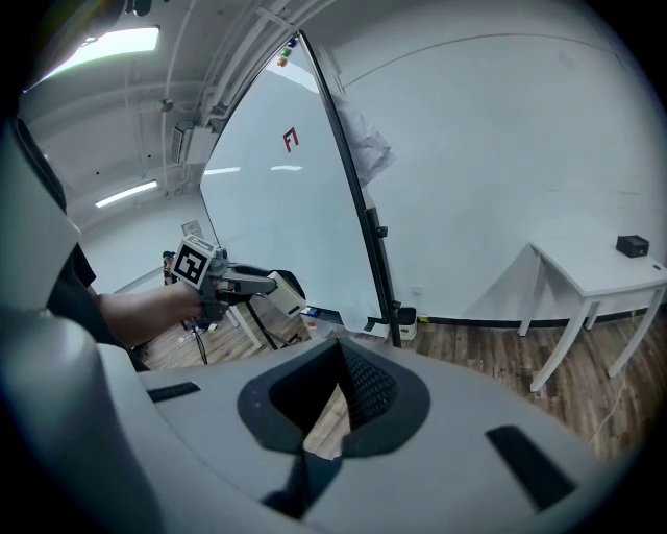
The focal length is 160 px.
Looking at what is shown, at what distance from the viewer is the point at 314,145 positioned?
1.100 ft

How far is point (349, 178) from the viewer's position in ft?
1.077

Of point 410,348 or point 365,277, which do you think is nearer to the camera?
point 365,277

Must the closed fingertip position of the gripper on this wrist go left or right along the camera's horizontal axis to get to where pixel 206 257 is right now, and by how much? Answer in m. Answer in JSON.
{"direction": "left", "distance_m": 0.208}

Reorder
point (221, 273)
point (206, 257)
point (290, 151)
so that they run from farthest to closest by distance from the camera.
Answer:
point (290, 151), point (221, 273), point (206, 257)

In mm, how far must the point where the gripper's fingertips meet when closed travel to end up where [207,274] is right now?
246

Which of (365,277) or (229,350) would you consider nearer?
(365,277)

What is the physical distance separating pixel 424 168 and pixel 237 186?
110.9 centimetres

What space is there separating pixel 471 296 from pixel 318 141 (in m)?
1.436

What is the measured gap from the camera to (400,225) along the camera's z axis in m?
1.134

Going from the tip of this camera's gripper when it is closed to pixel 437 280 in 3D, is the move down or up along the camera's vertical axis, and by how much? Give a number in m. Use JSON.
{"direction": "down", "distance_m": 0.081}

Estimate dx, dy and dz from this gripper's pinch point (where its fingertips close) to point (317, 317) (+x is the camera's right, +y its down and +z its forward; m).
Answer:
(-0.063, 0.153, 0.472)

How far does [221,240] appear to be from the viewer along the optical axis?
1.010 m

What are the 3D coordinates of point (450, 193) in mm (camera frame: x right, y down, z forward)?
(755, -460, 849)

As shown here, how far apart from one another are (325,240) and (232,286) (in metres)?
0.269

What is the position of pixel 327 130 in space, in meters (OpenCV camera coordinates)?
(-0.019, -0.307, 0.301)

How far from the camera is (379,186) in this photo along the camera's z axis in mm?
1089

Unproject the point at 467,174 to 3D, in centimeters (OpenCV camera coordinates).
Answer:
(82.8, -55.9, 73.9)

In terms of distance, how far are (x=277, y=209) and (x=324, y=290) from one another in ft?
1.064

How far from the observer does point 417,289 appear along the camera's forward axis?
126.8 centimetres

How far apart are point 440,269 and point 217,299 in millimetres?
1335

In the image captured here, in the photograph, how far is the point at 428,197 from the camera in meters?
0.939

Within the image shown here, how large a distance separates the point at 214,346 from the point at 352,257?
270.5 cm

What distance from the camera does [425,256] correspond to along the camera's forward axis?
3.670 feet

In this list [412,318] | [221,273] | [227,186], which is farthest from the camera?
[412,318]

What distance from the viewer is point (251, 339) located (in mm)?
1637

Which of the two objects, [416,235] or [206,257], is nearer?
[206,257]
